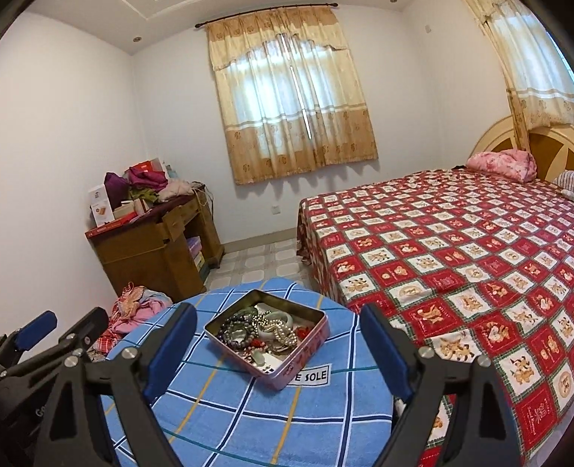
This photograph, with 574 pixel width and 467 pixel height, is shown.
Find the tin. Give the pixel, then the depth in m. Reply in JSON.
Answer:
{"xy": [271, 341], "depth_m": 0.378}

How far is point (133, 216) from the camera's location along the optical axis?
3.909 feet

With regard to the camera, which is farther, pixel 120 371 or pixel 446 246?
pixel 446 246

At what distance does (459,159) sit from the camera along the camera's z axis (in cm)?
192.0

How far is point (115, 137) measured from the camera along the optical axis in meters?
1.469

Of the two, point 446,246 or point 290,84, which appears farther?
point 290,84

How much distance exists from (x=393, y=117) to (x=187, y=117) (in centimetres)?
215.2

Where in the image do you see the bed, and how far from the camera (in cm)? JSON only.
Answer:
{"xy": [451, 256], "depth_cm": 49.2}

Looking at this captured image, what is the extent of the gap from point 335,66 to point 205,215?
202.0 cm

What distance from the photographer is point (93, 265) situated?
1111 millimetres

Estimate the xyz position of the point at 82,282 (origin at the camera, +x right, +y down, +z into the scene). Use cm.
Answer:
(-126.1, 29.0, 97.2)

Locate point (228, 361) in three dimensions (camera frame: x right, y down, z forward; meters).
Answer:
(-0.105, 0.232, 0.361)

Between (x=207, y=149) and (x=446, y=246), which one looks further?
(x=207, y=149)

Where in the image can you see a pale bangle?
[279,316]

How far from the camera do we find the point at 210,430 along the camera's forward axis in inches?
8.80

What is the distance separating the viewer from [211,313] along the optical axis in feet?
1.650

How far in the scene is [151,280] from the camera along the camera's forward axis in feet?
4.142

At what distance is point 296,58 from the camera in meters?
1.829

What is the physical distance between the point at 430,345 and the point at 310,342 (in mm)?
198

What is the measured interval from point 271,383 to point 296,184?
216.9 cm
